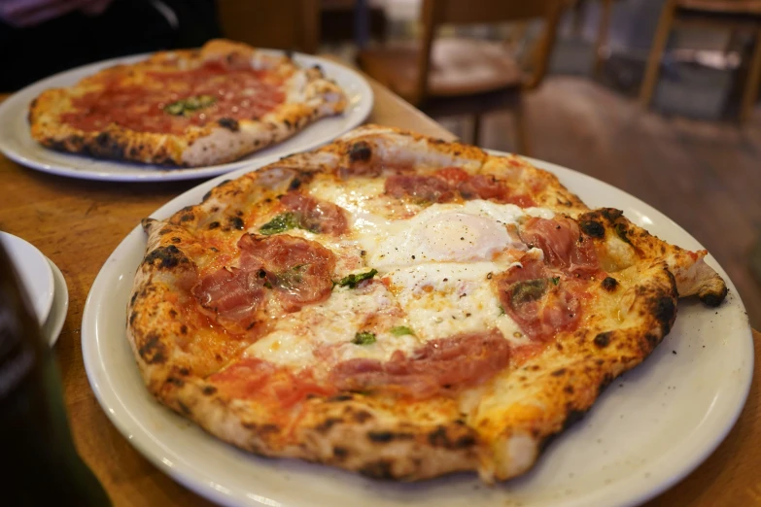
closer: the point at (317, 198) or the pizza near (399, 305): the pizza near (399, 305)
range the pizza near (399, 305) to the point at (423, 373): 5.4 centimetres
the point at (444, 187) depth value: 54.8 centimetres
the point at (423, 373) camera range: 41.2 centimetres
